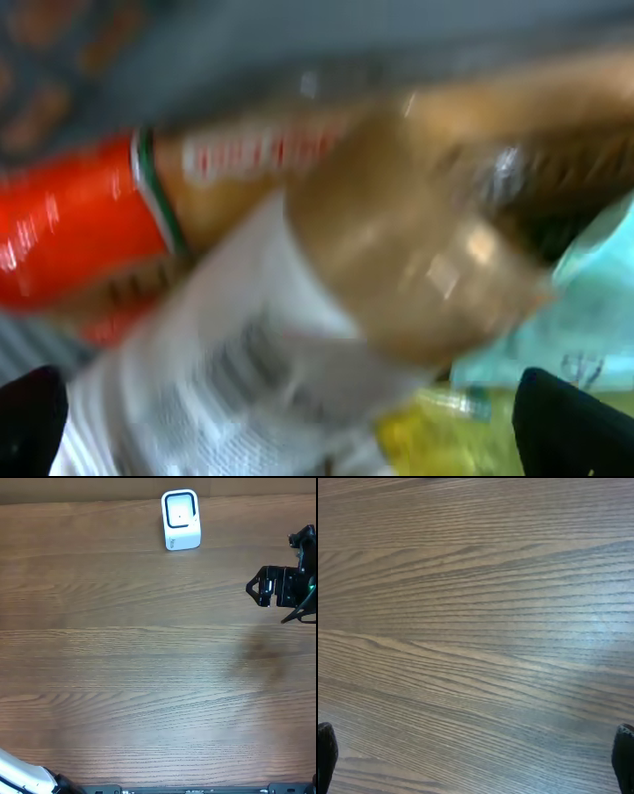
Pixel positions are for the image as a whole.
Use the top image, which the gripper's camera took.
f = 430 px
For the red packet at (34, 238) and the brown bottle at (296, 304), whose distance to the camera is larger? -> the red packet
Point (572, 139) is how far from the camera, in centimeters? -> roughly 10 centimeters
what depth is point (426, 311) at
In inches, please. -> roughly 3 inches
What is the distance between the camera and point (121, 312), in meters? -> roughly 0.12 meters
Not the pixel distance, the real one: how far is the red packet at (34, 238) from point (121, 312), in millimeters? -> roughly 31 millimeters
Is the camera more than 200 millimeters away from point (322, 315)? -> no
